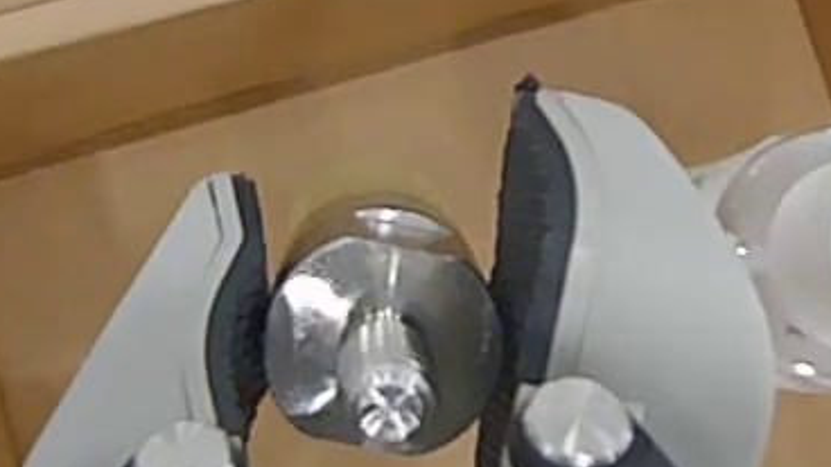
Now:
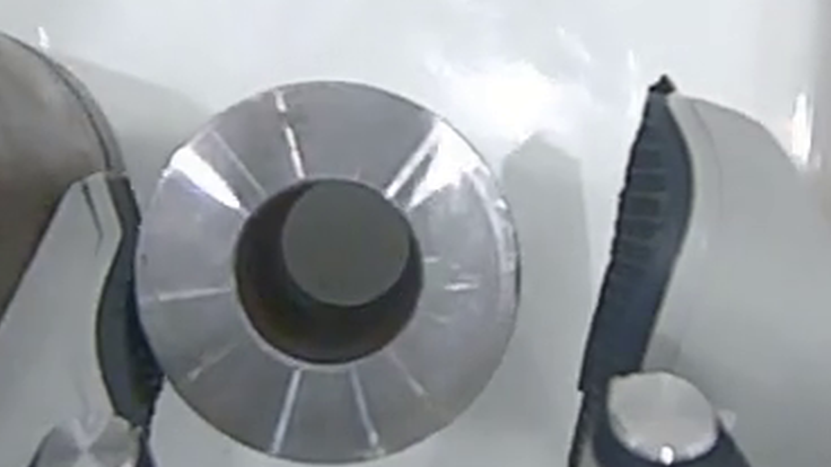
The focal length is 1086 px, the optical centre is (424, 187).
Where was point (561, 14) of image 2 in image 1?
out of view
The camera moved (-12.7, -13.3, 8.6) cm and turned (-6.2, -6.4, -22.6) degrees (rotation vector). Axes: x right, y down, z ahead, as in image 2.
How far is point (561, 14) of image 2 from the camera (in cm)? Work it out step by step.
Same point in image 1: out of view, so can't triangulate
Estimated depth: about 15.7 cm
